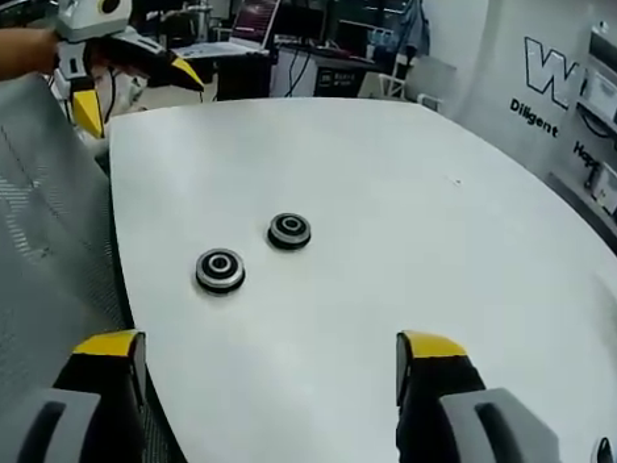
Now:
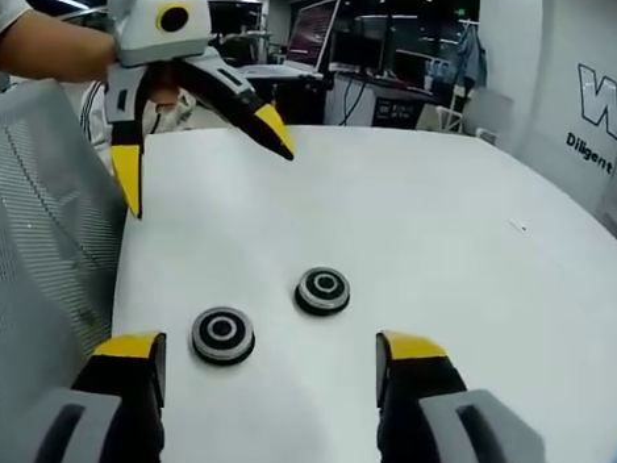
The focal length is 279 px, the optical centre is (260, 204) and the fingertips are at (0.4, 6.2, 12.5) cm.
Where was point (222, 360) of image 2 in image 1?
[222, 288]
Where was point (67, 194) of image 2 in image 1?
[57, 178]
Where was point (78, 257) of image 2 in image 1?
[71, 236]
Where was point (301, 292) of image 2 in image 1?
[273, 232]
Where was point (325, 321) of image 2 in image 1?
[295, 253]
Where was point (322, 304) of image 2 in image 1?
[291, 239]
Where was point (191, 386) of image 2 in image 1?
[200, 313]
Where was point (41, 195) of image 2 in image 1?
[34, 182]
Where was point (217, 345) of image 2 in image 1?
[217, 276]
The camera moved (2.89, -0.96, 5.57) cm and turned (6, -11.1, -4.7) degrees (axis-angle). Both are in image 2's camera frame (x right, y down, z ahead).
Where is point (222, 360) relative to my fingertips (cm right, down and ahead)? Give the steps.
In image 1: (222, 288)
Lens distortion: large, but it has little effect on this depth
Corrected for the turn = (222, 288) rotated by (-6, 11.1, 4.7) degrees = (268, 319)
Shift in x = 268 − 222 = 46 px
Pixels from centre = 268 − 260 = 8 px
Depth = (focal length × move right − pixels from centre × move ahead) ÷ shift = (279 × 2.89 − 8 × 5.57) ÷ 46 = (806.31 − 44.56) ÷ 46 = 761.75 ÷ 46 = 16.6 cm
Right of the camera ≈ -2.5 cm
Down from the camera ≈ 10.6 cm
From the fingertips = (right, down, depth) − fingertips = (-2.5, 10.6, 16.6) − (0.4, 6.2, 12.5) = (-2.9, 4.4, 4.1) cm
Between the fingers? no
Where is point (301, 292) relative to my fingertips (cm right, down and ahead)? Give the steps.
In image 1: (273, 232)
Lens distortion: too large to triangulate
Depth ≈ 20.6 cm
Right of the camera ≈ 3.2 cm
Down from the camera ≈ 6.8 cm
From the fingertips = (right, down, depth) − fingertips = (3.2, 6.8, 20.6) − (0.4, 6.2, 12.5) = (2.8, 0.6, 8.1) cm
Between the fingers? no
